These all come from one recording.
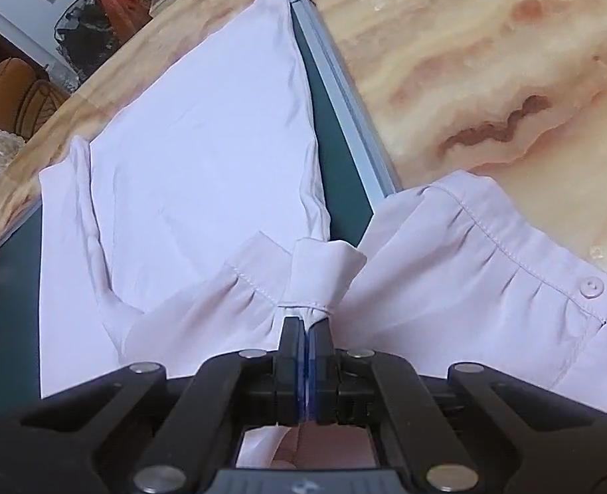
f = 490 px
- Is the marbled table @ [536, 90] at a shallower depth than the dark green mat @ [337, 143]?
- Yes
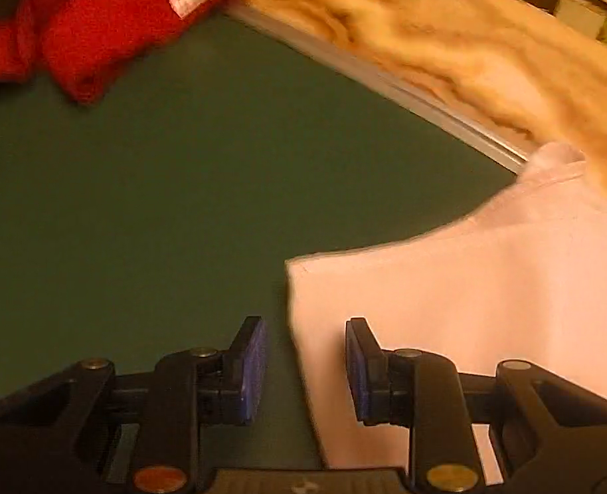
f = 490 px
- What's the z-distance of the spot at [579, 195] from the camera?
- Around 244 mm
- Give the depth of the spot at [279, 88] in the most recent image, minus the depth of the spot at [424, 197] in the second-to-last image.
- 56 mm
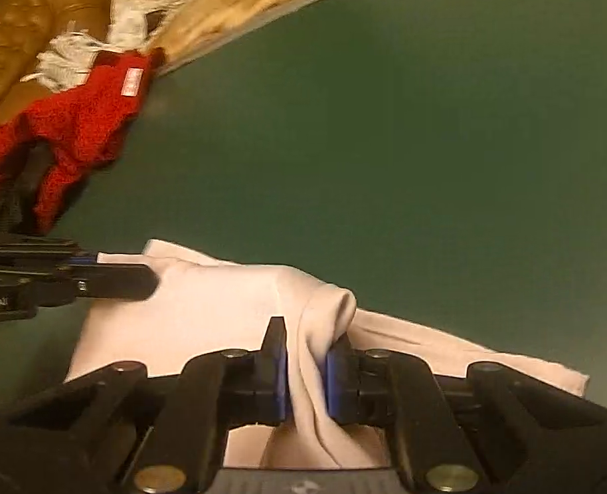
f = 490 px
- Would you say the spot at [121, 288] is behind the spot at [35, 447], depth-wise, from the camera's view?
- Yes
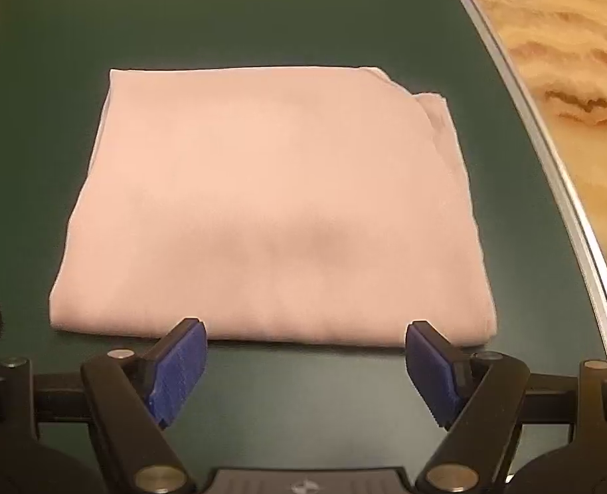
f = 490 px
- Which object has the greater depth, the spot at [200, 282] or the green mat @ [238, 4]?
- The green mat @ [238, 4]
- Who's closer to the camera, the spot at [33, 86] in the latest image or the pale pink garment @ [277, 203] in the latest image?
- The pale pink garment @ [277, 203] in the latest image
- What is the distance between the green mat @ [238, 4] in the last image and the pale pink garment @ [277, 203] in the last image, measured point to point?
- Around 274 mm
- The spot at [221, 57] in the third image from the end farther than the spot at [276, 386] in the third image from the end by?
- Around 137 mm
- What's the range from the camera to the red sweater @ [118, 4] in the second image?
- Around 306 mm
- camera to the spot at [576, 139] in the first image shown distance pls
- Around 234 mm
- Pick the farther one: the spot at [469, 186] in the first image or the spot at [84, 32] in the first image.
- The spot at [84, 32] in the first image
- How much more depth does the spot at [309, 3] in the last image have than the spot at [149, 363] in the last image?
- Around 338 mm
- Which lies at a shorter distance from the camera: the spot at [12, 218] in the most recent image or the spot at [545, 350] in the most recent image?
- The spot at [545, 350] in the most recent image
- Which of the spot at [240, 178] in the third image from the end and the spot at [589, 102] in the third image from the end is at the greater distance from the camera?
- The spot at [589, 102] in the third image from the end
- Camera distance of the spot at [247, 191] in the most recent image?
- Around 277 mm
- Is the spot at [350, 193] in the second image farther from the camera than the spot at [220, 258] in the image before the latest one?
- No
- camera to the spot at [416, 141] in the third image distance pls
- Around 236 mm
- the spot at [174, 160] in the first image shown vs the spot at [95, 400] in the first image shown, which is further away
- The spot at [174, 160] in the first image shown
